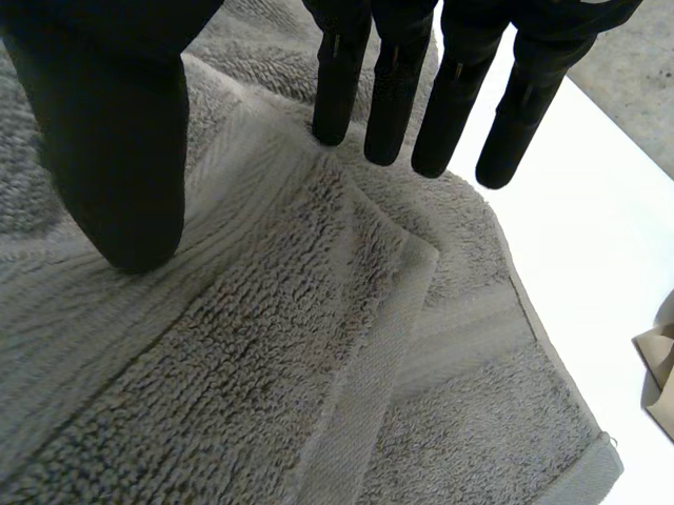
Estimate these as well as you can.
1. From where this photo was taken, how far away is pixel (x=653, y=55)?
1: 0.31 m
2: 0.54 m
2
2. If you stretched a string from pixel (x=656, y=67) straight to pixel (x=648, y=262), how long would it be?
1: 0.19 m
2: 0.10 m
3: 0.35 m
3
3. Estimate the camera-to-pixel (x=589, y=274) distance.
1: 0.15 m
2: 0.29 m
2
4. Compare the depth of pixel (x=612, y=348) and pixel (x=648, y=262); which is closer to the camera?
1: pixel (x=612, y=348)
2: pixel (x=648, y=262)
1
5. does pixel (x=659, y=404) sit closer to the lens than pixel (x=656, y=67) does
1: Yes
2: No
1
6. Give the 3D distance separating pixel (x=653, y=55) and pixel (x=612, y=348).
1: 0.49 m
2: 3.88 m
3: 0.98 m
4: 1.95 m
1
